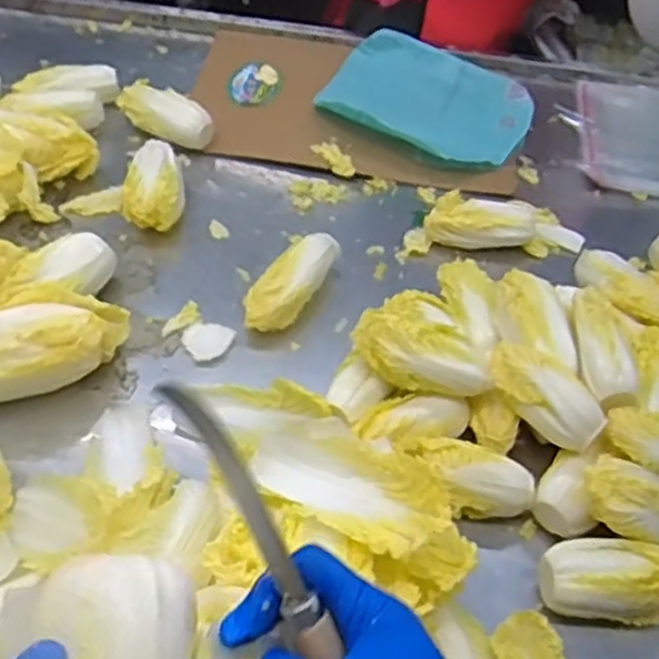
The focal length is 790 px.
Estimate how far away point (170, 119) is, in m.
0.924
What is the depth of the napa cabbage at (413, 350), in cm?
67.2
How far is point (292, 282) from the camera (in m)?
0.758
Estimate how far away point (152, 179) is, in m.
0.826
